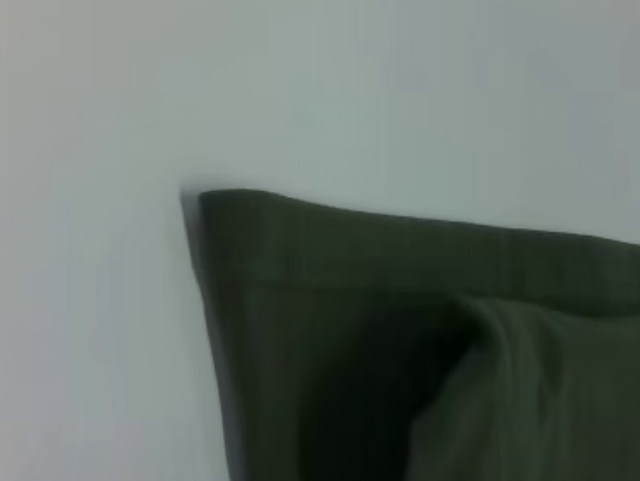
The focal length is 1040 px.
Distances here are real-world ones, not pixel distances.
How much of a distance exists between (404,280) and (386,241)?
0.010 m

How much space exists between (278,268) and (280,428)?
0.034 metres

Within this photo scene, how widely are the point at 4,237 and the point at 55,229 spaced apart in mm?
11

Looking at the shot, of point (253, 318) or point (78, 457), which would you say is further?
point (253, 318)

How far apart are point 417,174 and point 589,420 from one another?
0.256 ft

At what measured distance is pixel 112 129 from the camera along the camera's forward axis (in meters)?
0.209

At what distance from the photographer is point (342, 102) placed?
25.7 cm

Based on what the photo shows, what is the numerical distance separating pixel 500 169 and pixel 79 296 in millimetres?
139

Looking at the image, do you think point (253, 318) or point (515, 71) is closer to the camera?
point (253, 318)

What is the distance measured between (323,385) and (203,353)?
1.22 inches

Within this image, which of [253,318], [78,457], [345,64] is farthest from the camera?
[345,64]

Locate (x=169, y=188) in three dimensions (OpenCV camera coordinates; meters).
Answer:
(-0.031, -0.011, 0.214)

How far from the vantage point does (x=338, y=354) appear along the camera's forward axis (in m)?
0.231

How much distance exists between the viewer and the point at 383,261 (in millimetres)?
248

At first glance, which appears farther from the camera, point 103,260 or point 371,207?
point 371,207

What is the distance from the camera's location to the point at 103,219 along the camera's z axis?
201 mm

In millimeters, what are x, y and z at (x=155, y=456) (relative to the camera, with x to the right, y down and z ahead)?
(-31, 41, 195)

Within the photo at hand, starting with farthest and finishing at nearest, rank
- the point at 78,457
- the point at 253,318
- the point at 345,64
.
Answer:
the point at 345,64, the point at 253,318, the point at 78,457

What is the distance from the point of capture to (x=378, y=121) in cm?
26.3

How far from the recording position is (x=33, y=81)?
199 millimetres

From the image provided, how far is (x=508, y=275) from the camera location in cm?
27.8

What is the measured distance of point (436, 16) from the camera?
0.290 m

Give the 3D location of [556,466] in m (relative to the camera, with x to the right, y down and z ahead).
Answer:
(0.058, 0.056, 0.259)
